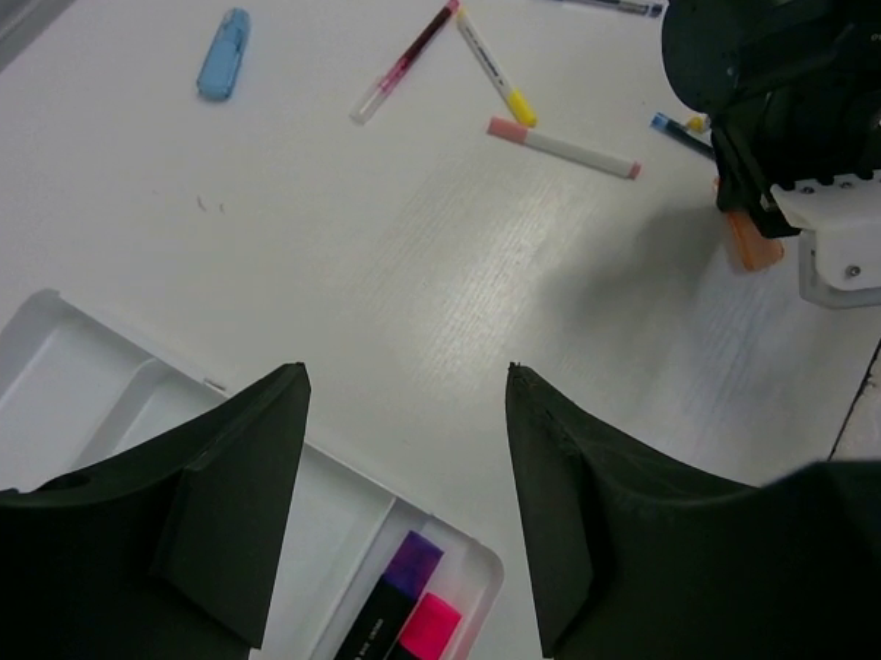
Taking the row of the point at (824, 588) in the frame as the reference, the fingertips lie above it.
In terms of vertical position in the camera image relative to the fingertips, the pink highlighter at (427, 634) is further down.
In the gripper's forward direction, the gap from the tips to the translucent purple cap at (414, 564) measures 2.5 cm.
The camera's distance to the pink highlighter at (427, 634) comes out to 34.1 cm.
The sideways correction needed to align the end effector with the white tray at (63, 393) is 24.5 cm to the left.
